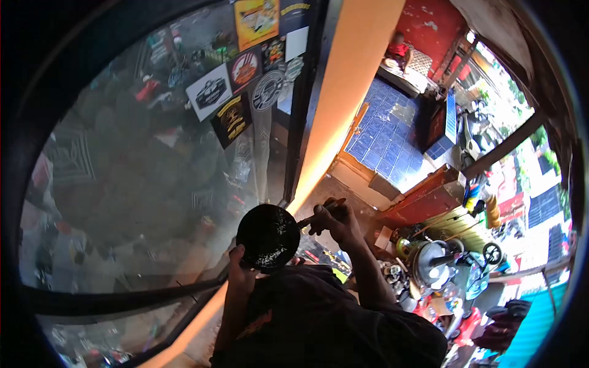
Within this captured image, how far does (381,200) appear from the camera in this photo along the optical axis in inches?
67.97

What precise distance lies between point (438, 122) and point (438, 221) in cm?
182.0

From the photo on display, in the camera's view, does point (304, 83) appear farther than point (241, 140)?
No

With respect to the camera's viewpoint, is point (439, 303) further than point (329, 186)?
No

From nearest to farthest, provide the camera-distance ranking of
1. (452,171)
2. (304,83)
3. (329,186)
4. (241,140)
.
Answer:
(304,83) < (241,140) < (452,171) < (329,186)

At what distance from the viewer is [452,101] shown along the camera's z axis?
2.099m

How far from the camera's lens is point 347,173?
1783mm

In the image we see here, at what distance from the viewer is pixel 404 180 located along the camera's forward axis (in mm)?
2077

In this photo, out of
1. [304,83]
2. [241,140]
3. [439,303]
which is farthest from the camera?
[439,303]

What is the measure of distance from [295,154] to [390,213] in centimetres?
144.3

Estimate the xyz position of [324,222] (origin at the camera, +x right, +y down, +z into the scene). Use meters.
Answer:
(0.059, 0.069, 0.365)

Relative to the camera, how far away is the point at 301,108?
1.456 feet

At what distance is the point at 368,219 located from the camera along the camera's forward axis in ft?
6.178

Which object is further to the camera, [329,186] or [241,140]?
[329,186]

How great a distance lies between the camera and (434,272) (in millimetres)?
1088

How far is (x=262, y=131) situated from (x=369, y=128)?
2.180 m

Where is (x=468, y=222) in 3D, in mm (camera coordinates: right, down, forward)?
(1369, 280, 989)

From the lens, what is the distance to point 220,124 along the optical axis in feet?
0.823

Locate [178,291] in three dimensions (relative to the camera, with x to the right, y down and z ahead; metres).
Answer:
(-0.352, 0.315, 0.427)

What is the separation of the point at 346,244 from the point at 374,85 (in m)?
3.364

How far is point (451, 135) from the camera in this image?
1.782 metres

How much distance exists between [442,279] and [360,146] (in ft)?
5.671

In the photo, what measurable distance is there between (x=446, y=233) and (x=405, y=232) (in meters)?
0.454
